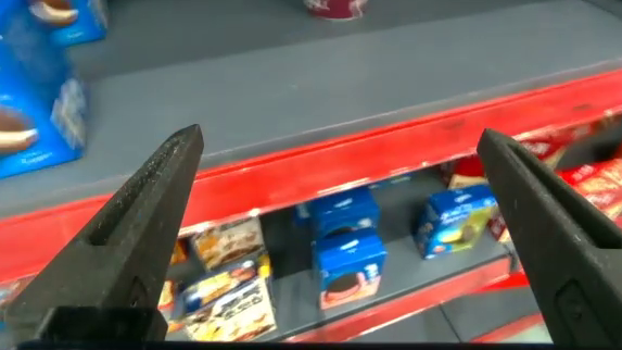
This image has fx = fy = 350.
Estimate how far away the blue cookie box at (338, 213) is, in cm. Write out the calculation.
Physical size ~ 9.6 cm
Edges: (313, 220), (377, 204)
Apparent size = sqrt((377 - 313)**2 + (220 - 204)**2) = 66 px
Depth = focal length * physical size / apparent size = 350 * 9.6 / 66 = 50.9 cm
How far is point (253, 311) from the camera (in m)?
0.449
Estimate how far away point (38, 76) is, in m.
0.197
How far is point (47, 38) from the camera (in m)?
0.222
